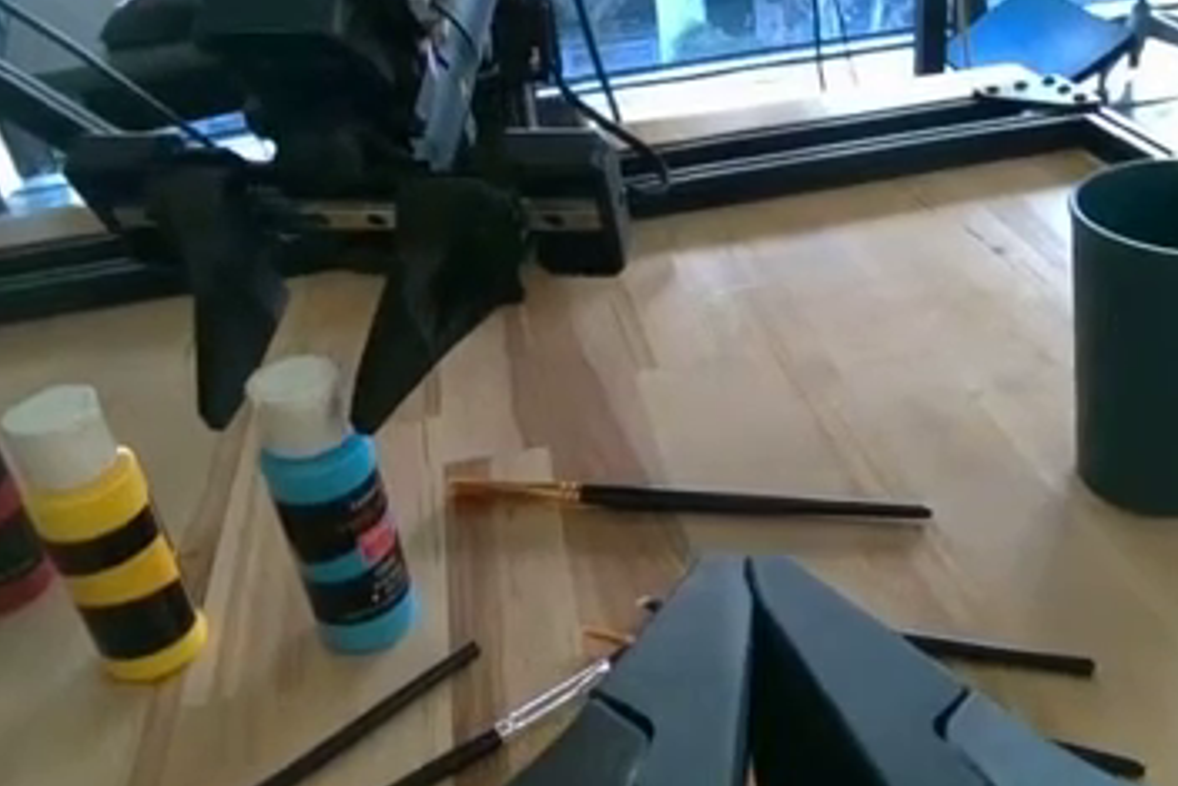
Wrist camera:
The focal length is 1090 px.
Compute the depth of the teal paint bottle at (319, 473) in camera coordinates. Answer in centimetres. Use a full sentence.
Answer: Seen from the camera, the teal paint bottle at (319, 473) lies at a depth of 32.4 centimetres.
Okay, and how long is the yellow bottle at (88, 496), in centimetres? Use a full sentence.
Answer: A ruler laid along the yellow bottle at (88, 496) would read about 10.2 centimetres.
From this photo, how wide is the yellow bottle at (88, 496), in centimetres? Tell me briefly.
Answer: In reality, the yellow bottle at (88, 496) is 3.2 centimetres wide.
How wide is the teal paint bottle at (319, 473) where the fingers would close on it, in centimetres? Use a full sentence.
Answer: The breadth of the teal paint bottle at (319, 473) is about 3.2 centimetres.
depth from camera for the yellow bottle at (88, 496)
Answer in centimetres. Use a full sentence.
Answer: In this image, the depth of the yellow bottle at (88, 496) is roughly 32.2 centimetres.
